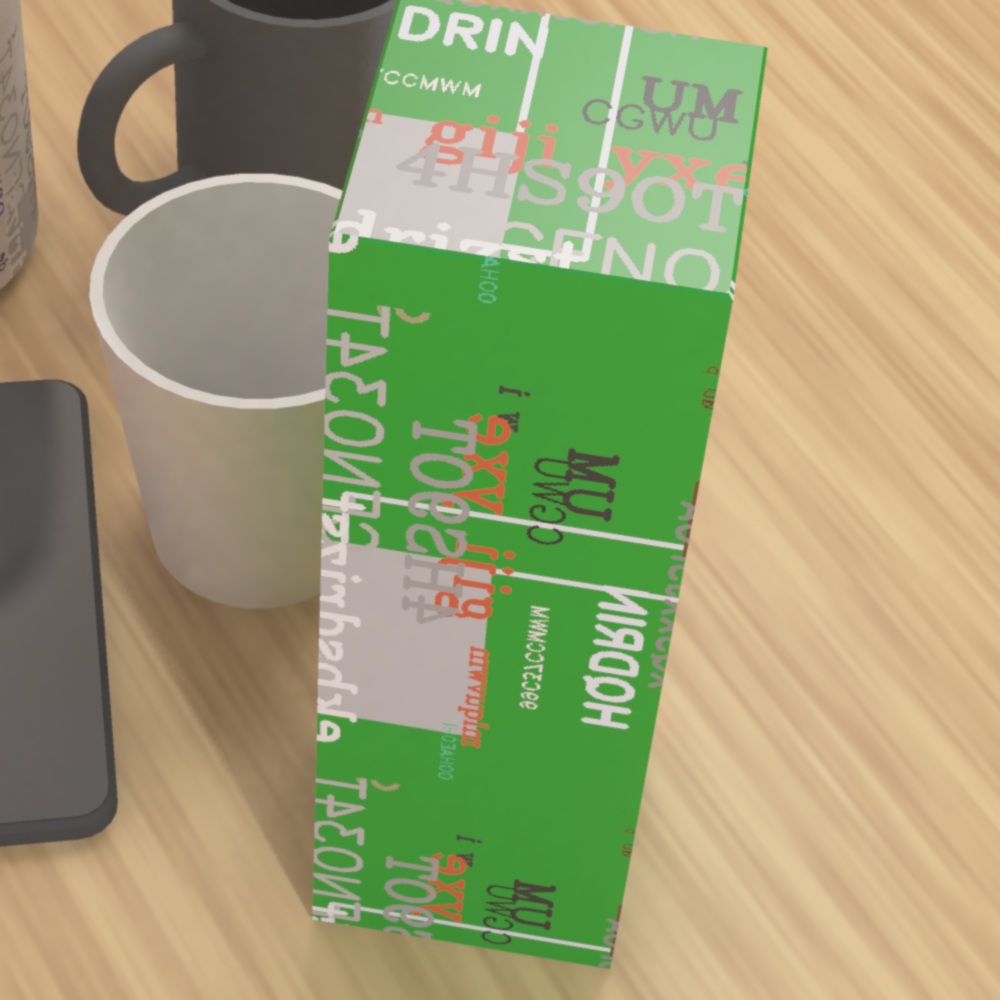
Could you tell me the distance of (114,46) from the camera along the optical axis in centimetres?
81.6

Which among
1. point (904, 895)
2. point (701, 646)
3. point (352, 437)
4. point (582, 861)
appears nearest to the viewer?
point (352, 437)

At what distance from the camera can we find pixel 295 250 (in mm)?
667

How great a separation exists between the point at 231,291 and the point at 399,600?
0.557ft

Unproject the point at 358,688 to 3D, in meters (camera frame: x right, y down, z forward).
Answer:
(-0.029, 0.038, 0.552)

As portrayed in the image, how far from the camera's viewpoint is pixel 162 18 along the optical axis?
0.826m

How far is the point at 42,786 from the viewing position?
630mm

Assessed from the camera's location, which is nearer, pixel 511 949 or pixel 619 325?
pixel 619 325

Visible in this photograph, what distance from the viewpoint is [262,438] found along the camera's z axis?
24.26 inches

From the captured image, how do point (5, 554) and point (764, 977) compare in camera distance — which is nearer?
point (764, 977)

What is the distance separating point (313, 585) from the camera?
678 millimetres

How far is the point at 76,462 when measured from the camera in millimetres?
696

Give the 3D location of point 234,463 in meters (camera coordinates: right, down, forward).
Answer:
(-0.061, -0.008, 0.625)

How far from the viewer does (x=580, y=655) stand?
0.533 metres

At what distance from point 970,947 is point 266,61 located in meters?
0.285

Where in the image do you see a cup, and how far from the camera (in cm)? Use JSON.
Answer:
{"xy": [228, 331], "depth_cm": 68.3}

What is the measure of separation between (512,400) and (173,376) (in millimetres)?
217

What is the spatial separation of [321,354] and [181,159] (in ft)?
0.334
